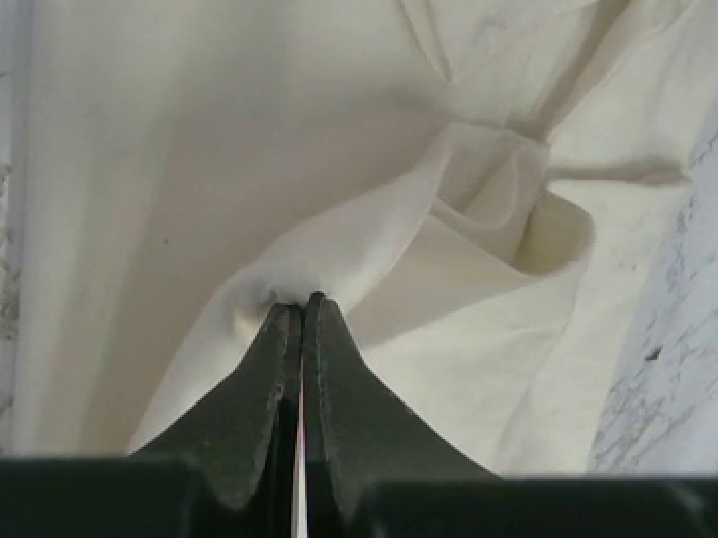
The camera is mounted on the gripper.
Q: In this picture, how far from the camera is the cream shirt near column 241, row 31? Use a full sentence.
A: By my estimate, the cream shirt near column 241, row 31 is 17.5 cm from the camera.
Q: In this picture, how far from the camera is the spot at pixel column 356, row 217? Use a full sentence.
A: By my estimate, the spot at pixel column 356, row 217 is 17.9 cm from the camera.
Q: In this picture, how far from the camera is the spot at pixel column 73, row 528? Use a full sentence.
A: By my estimate, the spot at pixel column 73, row 528 is 3.2 cm from the camera.
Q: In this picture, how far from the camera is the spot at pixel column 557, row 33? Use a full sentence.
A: By my estimate, the spot at pixel column 557, row 33 is 22.8 cm from the camera.
